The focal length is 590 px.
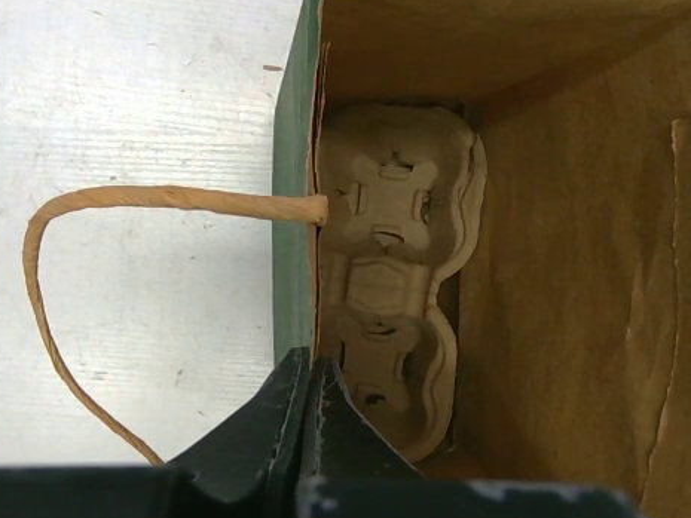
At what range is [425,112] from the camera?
0.334 metres

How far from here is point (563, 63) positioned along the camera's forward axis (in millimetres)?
243

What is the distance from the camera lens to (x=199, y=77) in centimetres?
37.5

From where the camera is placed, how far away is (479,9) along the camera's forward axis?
200 mm

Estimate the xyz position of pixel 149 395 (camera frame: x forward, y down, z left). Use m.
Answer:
(0.388, 0.093, 0.133)

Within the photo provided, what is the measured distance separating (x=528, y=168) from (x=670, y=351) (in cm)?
11.6

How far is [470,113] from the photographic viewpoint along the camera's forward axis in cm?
33.5

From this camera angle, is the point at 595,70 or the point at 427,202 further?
the point at 427,202

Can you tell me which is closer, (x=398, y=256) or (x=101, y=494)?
(x=101, y=494)

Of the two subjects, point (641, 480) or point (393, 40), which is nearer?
point (641, 480)

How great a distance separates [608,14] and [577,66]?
0.141 ft

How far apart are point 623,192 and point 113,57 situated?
0.306 m

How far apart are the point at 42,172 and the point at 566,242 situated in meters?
0.312

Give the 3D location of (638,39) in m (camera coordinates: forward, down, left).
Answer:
(0.203, -0.074, -0.099)

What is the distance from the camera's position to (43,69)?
362 millimetres

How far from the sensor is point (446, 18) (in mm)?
211

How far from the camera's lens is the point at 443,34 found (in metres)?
0.227

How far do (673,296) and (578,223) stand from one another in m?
0.057

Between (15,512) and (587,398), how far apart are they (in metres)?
0.228

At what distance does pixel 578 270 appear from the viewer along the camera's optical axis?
236 millimetres

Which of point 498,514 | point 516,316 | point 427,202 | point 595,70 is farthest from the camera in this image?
point 427,202

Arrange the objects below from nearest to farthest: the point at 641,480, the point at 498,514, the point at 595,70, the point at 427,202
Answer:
the point at 498,514
the point at 641,480
the point at 595,70
the point at 427,202

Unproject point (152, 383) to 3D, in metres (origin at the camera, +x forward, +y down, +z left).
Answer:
(0.387, 0.085, 0.131)
